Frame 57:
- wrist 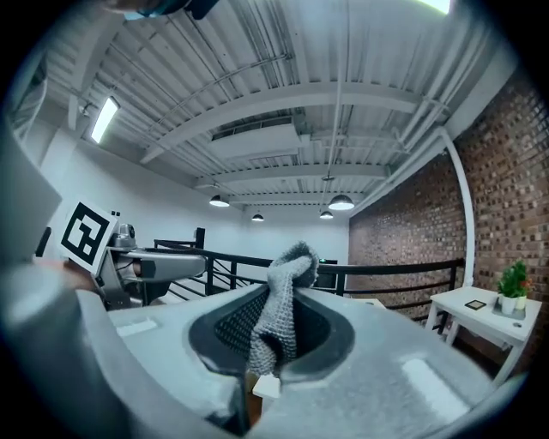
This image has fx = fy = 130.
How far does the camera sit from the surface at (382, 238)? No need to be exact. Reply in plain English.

Depth: 2.8 m.

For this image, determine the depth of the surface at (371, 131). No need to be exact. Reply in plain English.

Depth: 1.5 m.

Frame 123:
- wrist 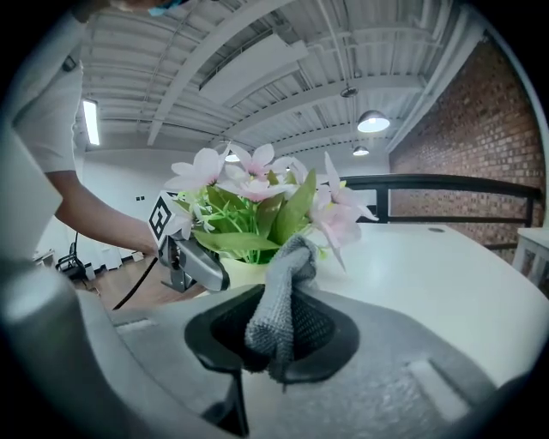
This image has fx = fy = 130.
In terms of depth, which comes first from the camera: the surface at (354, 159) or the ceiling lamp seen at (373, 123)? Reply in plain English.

The nearer one is the ceiling lamp seen at (373, 123).

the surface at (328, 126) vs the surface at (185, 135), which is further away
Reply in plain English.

The surface at (328, 126) is the farther one.

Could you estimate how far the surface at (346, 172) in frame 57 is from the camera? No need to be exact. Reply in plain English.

Around 2.7 m.

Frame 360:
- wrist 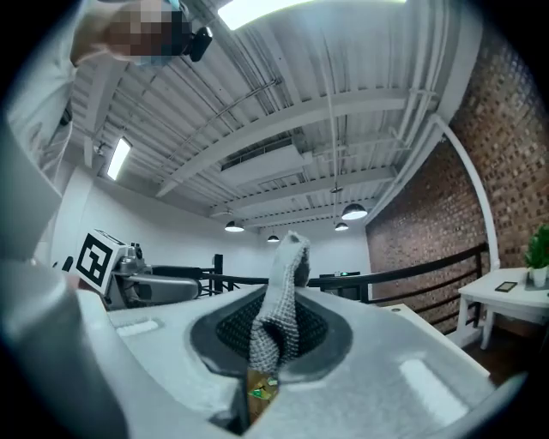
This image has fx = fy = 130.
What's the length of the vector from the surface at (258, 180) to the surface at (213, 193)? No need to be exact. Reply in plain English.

Close to 1.8 m.

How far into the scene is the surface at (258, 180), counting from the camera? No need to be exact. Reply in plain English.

The camera is 2.5 m from the surface at (258, 180).

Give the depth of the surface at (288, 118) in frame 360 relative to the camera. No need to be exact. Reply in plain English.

Depth: 1.3 m.

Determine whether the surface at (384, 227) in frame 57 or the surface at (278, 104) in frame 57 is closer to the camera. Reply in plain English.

The surface at (278, 104) in frame 57, it seems.

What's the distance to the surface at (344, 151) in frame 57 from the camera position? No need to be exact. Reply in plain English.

2.3 m from the camera.

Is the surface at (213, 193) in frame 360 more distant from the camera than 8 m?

no

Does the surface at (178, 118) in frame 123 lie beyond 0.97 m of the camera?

yes

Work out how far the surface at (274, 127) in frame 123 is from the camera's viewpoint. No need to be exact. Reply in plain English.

It's about 3.4 m away.

